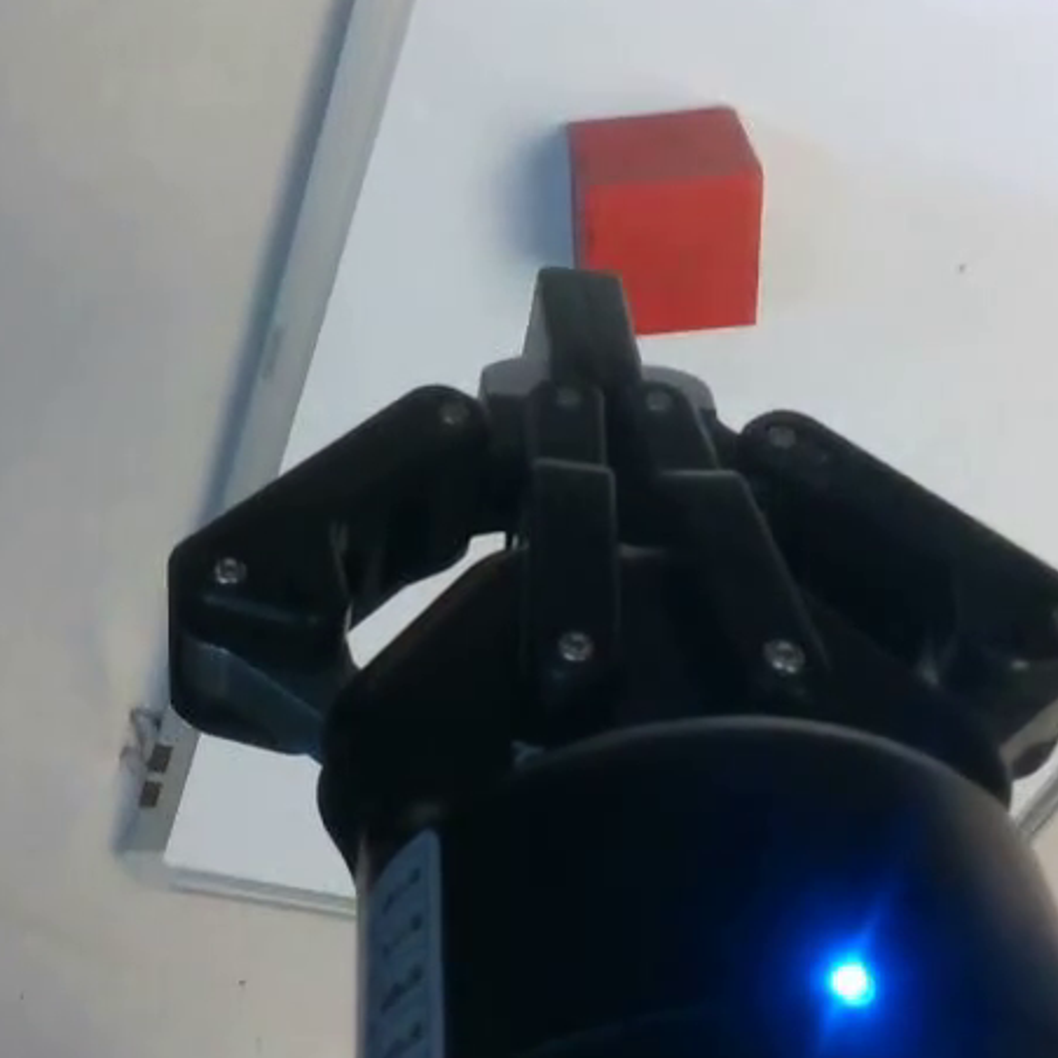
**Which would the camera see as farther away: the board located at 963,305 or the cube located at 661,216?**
The board

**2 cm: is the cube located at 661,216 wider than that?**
Yes

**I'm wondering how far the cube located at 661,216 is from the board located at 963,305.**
14.0 cm

